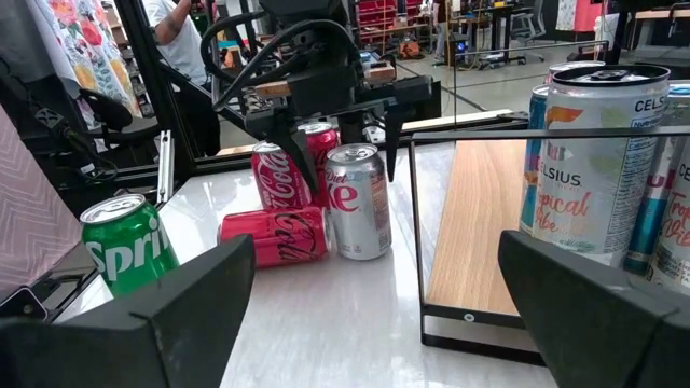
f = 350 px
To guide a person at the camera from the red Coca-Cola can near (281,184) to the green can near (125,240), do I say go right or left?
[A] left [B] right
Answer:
[A] left
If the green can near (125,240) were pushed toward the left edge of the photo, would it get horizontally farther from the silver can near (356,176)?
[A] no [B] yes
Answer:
[B] yes
